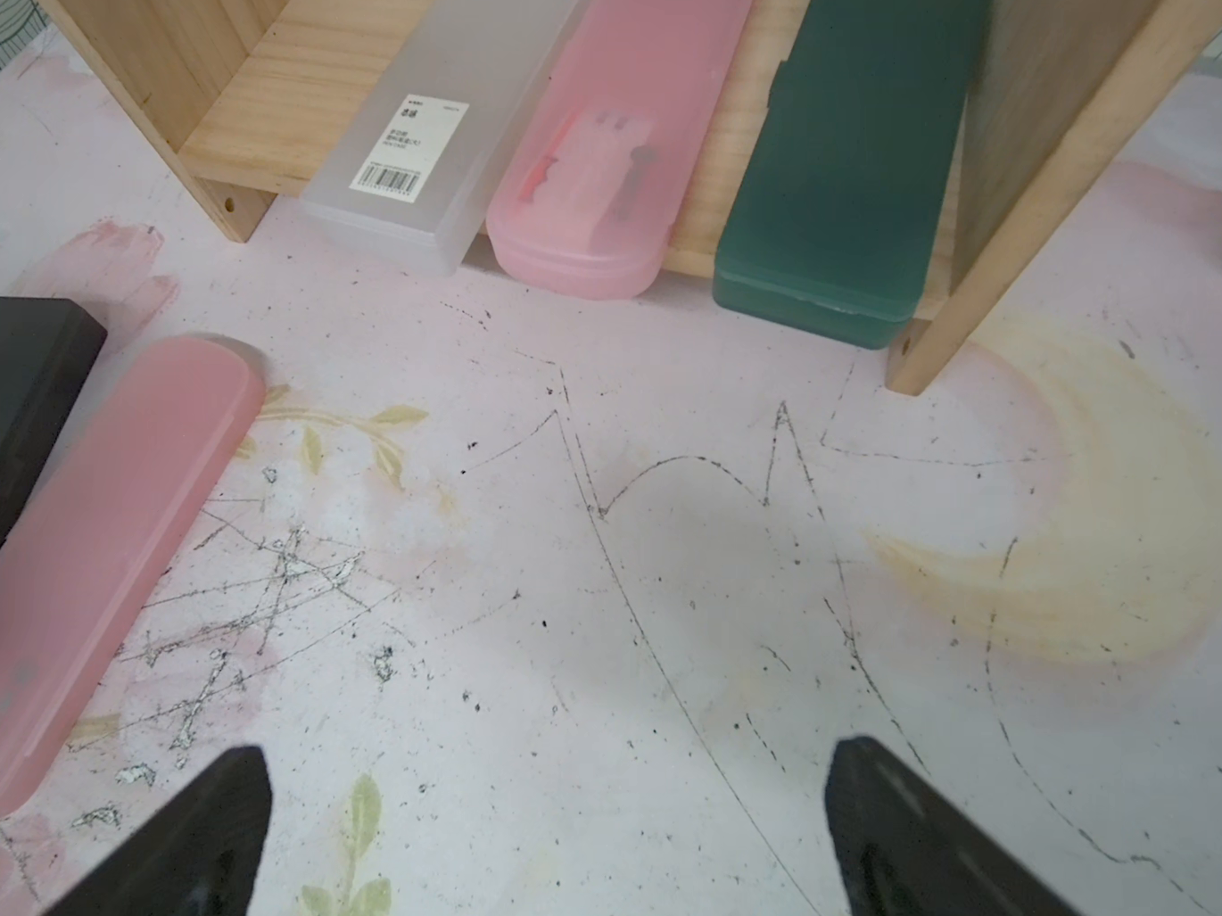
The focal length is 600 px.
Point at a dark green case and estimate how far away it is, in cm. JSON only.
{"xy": [827, 240], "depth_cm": 21.1}
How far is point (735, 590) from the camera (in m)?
0.25
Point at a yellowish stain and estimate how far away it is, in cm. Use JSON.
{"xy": [1112, 582], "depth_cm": 23.6}
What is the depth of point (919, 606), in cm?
24.1
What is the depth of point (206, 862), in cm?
8.2
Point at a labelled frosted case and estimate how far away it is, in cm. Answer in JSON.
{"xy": [399, 192], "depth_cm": 24.7}
